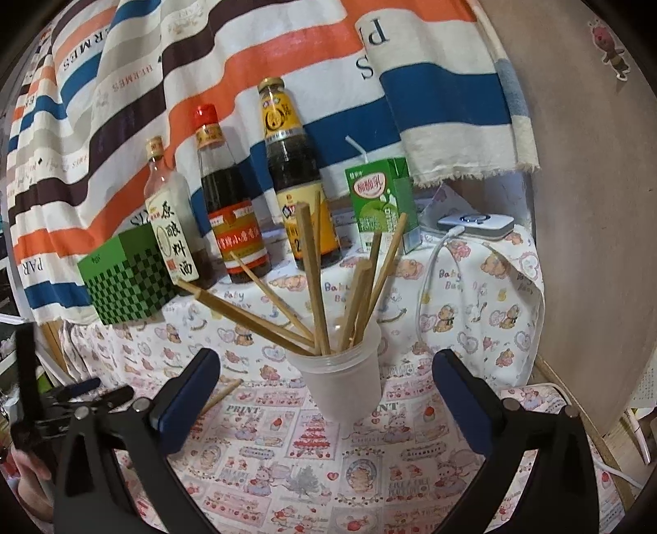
<question>Figure out whether the point at (168, 134) or the point at (377, 117) is nearer the camera. Tell me briefly.</question>
<answer>The point at (377, 117) is the nearer one.</answer>
<question>Please report the distance between the lens and the point at (469, 355). Report lengths in inches. Tell me briefly.</question>
<answer>Its depth is about 11.0 inches.</answer>
<question>Check whether the distance from the camera to the point at (224, 232) is below 4.8 inches.</question>
<answer>No.</answer>
<question>Not the pixel distance, the real one: how far is the point at (277, 355) from the point at (224, 232) (inches)? Tell me briefly.</question>
<answer>Looks like 7.0 inches.</answer>
<question>Estimate the camera's range to the point at (211, 180). Report lengths in inches. Tell me briefly.</question>
<answer>That's 11.2 inches.</answer>
<question>Looking at this photo, what's the depth of the point at (277, 355) (inches)? Tell me briefly.</question>
<answer>Close to 12.9 inches.</answer>
